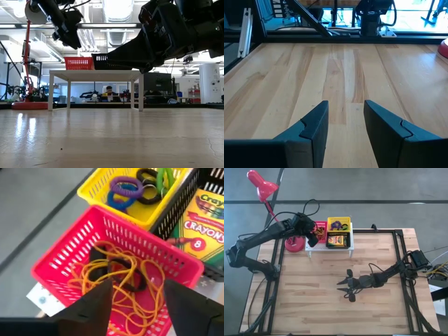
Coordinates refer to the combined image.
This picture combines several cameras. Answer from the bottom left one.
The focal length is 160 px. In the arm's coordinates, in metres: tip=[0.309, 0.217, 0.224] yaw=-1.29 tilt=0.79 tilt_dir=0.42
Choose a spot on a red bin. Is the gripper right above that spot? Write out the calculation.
Red bin: pixel (72, 247)
Spot straight below the gripper: (143, 304)
Gap right in the picture ≈ -0.083 m
Gap up in the picture ≈ 0.063 m
Picture right, in the arm's axes = (cos(yaw), sin(yaw)) = (cos(-1.29), sin(-1.29)) = (0.277, -0.961)
Picture up, in the arm's axes = (-sin(yaw), cos(yaw)) = (0.961, 0.277)
Move = gap right × picture right + gap up × picture up = -0.083 × (0.277, -0.961) + 0.063 × (0.961, 0.277) = (0.038, 0.097) m
New position = tip + move = (0.309, 0.217) + (0.038, 0.097) = (0.347, 0.314) m
Length of the move = √(0.038² + 0.097²) = 0.104 m
Lined up (within 0.02 m)? 0.104 ≥ 0.02, so no
